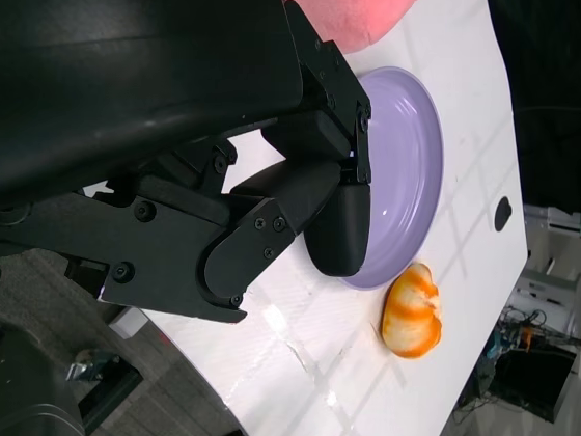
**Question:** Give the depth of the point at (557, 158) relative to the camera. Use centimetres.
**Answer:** 91.5

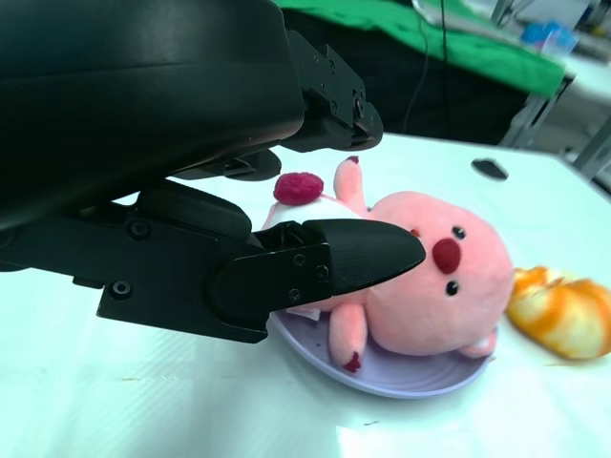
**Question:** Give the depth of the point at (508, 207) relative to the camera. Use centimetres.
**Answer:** 53.3

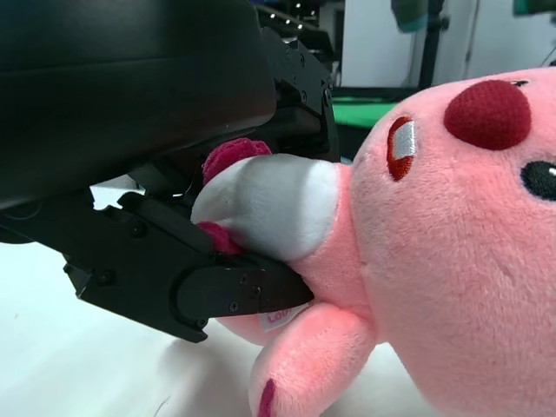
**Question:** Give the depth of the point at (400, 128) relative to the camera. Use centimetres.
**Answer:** 9.5

